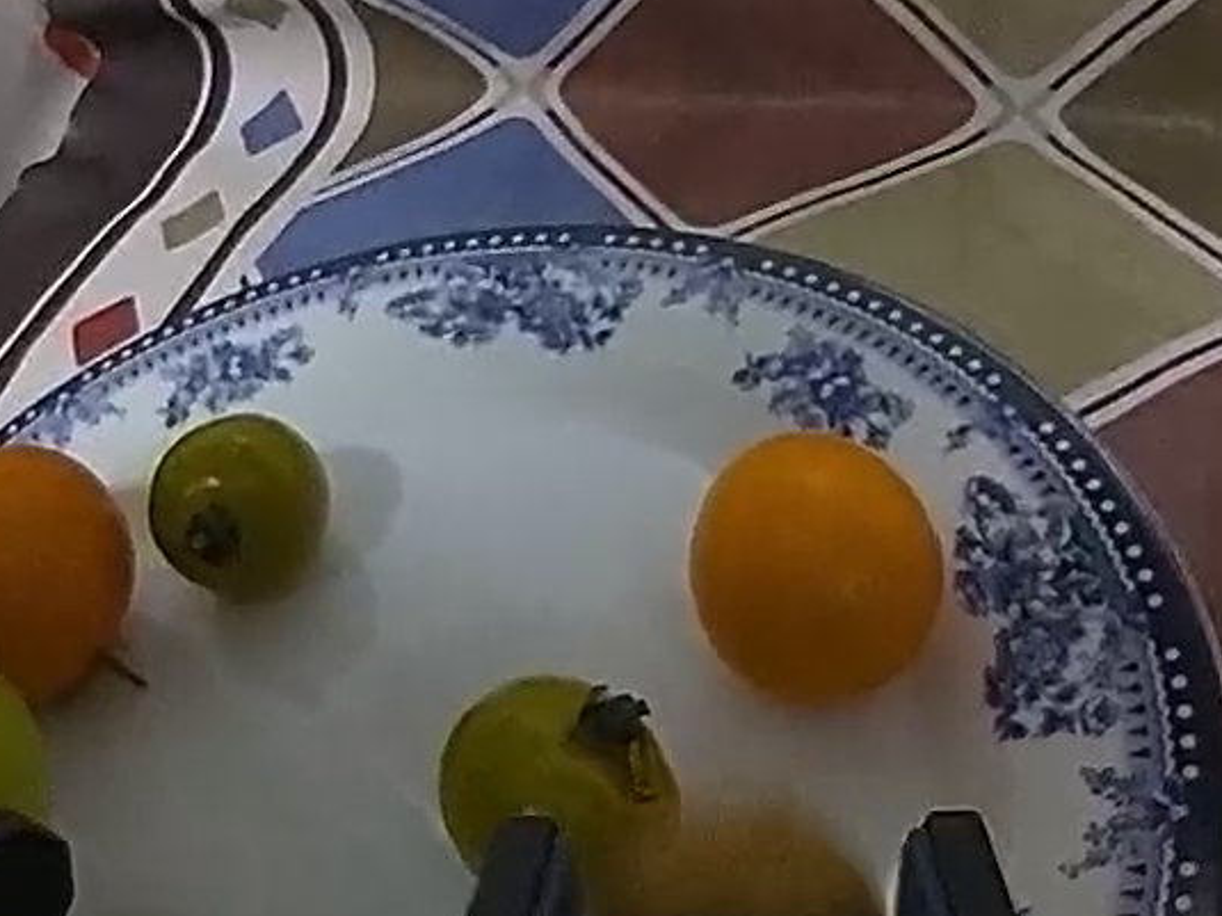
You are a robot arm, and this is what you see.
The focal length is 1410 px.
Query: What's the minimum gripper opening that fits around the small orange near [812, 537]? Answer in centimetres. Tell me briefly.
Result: The span of the small orange near [812, 537] from edge to edge is 3.2 centimetres.
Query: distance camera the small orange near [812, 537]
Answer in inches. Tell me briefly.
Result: The small orange near [812, 537] has a depth from the camera of 6.9 inches.
